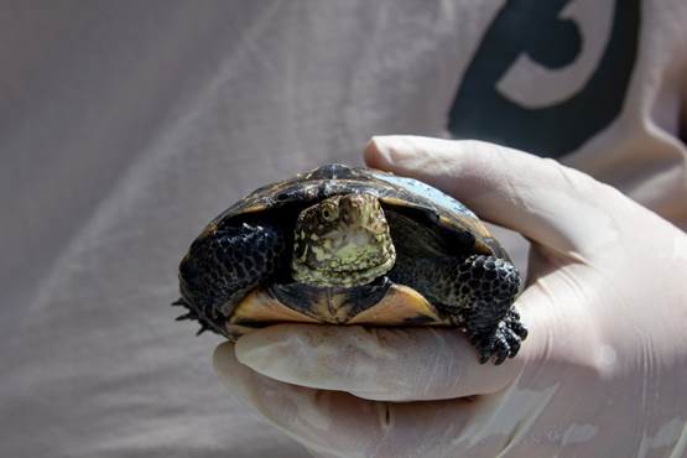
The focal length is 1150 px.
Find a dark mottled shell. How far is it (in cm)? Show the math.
Pixel: (374, 186)
Opposite edges: (218, 216), (498, 243)
Span in the image = √((498 − 218)² + (243 − 216)²) = 281 px
Actual span ≈ 7.9 cm
Depth = focal length × actual span / span in the image = 1150 × 7.9 / 281 = 32.3 cm
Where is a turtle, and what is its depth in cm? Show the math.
Pixel: (352, 260)
Opposite edges: (188, 250), (518, 272)
Span in the image = √((518 − 188)² + (272 − 250)²) = 331 px
Actual span ≈ 9.2 cm
Depth = focal length × actual span / span in the image = 1150 × 9.2 / 331 = 32.0 cm
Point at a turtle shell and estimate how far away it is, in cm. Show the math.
Pixel: (348, 300)
Opposite edges: (187, 255), (482, 223)
Span in the image = √((482 − 187)² + (255 − 223)²) = 297 px
Actual span ≈ 8.3 cm
Depth = focal length × actual span / span in the image = 1150 × 8.3 / 297 = 32.1 cm
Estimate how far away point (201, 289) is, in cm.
32.9
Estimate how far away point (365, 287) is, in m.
0.313
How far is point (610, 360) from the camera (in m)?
0.366
